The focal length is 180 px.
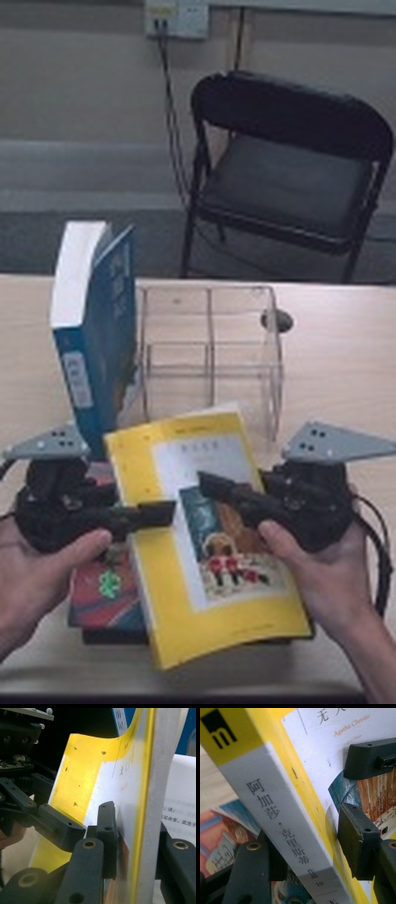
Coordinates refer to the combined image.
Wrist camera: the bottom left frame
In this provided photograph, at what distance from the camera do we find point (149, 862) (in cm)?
6.4

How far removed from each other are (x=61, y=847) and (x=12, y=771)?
0.309ft

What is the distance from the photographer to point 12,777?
7.01 inches

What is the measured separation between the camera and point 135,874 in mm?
63

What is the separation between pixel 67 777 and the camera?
0.595ft

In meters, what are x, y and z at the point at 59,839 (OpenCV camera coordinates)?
(-0.028, 0.025, 0.133)

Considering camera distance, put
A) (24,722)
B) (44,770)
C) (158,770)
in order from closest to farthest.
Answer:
(158,770) < (24,722) < (44,770)

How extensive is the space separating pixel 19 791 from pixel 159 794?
4.84 inches

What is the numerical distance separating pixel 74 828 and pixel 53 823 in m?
0.02

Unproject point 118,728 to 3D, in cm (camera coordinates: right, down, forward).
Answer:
(2.8, -10.7, 24.2)

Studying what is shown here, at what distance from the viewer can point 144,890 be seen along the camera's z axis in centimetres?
6.3

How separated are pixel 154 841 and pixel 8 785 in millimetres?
132

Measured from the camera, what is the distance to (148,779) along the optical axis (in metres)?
0.06

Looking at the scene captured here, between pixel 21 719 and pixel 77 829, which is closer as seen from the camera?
pixel 77 829

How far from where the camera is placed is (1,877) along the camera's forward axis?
1.077 feet

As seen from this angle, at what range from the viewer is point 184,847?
0.07m

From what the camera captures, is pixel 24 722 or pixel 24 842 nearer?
pixel 24 722
